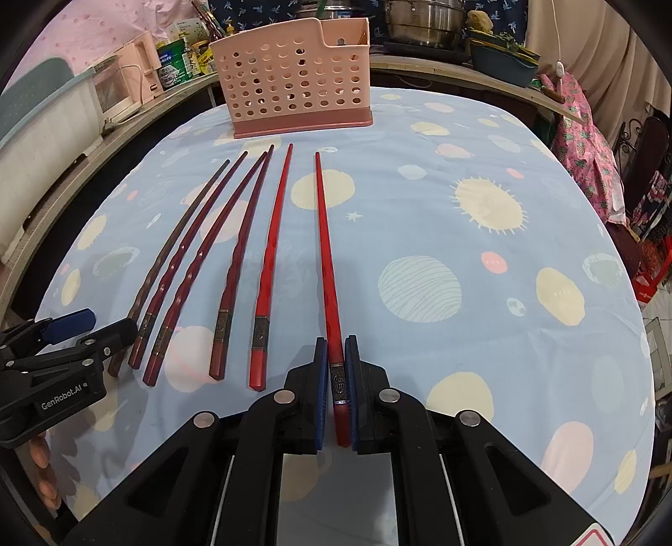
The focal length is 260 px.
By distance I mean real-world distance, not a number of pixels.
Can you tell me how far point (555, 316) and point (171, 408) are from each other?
9.42 inches

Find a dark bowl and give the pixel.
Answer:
(500, 63)

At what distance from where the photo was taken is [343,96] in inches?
9.79

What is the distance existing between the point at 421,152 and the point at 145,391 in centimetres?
30.6

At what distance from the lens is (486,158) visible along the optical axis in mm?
224

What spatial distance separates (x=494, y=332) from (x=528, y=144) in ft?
1.058

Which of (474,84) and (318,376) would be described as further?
(474,84)

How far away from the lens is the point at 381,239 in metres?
0.168

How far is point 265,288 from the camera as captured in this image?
0.493 ft

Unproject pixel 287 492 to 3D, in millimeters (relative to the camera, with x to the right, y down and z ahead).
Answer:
(-24, 98, 90)

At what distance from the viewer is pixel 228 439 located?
0.062 meters

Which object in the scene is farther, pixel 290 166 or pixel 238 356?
pixel 290 166

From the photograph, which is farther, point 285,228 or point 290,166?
point 290,166

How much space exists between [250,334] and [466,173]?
0.225 m

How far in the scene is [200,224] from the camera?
196mm

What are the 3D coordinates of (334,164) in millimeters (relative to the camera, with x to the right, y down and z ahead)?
(-3, -110, 224)

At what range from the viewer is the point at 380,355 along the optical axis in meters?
0.126

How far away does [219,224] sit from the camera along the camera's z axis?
0.623 feet
